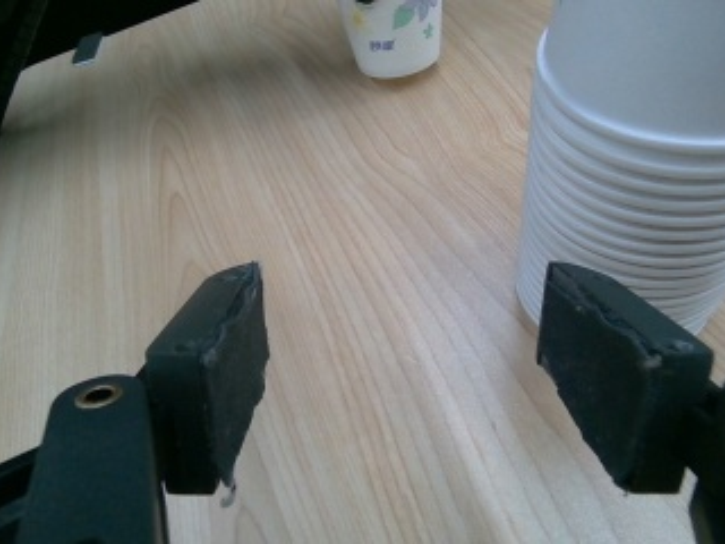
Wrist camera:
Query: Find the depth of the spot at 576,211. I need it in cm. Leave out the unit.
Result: 13.6
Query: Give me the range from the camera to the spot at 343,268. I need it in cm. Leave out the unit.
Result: 23.2
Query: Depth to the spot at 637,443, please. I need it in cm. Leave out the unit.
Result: 7.0
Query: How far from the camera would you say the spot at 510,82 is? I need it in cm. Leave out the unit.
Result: 29.2
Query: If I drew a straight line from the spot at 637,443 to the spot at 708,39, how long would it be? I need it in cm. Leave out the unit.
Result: 7.6
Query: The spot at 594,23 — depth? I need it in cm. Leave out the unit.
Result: 10.2
